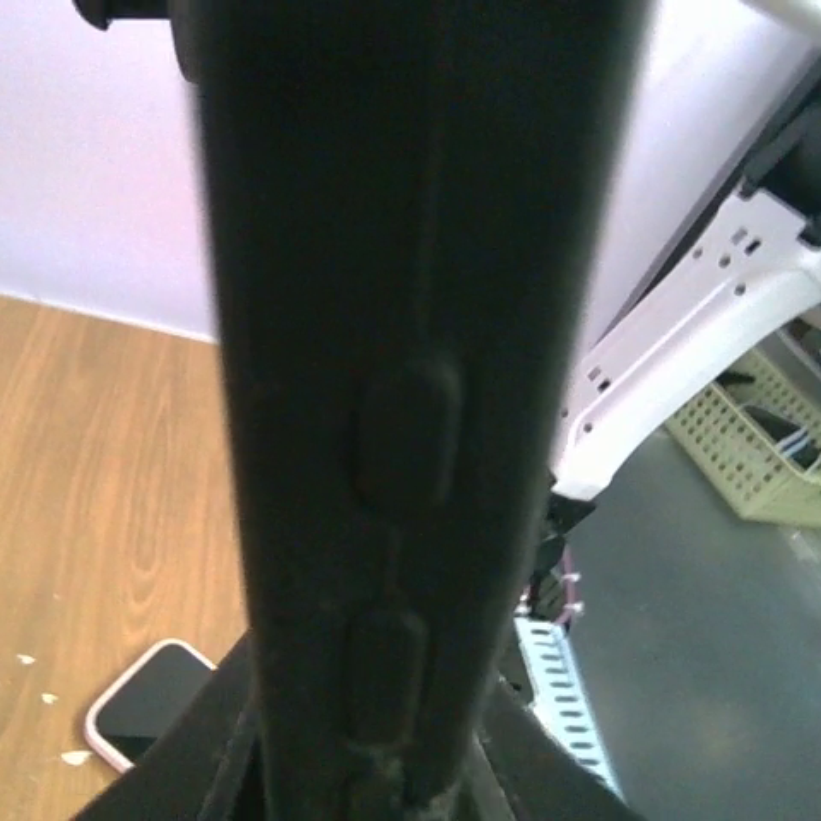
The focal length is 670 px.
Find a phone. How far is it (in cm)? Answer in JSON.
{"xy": [141, 705], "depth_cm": 36.9}
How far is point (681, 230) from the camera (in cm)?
69.3
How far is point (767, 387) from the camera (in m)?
0.91
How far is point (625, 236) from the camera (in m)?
0.69
